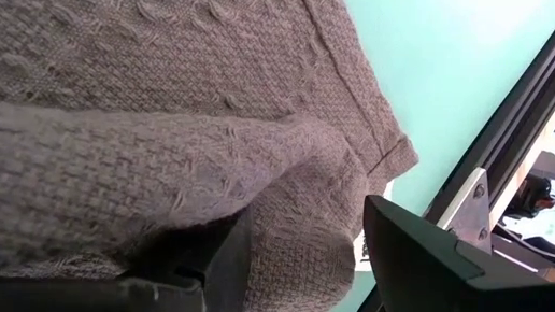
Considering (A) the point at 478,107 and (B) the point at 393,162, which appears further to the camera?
(A) the point at 478,107

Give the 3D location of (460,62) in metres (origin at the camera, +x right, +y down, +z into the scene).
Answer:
(0.099, -0.050, 0.186)

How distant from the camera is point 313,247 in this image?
3.88 inches

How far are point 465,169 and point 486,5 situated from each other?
0.097 m

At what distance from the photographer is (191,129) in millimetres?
76

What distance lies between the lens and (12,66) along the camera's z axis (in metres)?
0.067

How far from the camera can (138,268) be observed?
62 millimetres

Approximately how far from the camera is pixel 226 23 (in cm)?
9.1

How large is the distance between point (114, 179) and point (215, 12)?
50mm

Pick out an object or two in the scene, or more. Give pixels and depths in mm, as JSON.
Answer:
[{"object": "towel", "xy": [298, 165], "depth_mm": 101}]

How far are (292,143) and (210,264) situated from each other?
0.140 ft

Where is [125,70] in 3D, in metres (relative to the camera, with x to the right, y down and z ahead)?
(-0.035, -0.020, 0.079)

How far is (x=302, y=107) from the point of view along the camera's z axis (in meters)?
0.114

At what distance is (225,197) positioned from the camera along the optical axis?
7.8 centimetres

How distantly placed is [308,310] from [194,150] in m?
0.058

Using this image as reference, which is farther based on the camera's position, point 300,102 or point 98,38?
point 300,102

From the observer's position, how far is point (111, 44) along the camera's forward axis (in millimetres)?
76

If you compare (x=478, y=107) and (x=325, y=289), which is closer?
(x=325, y=289)
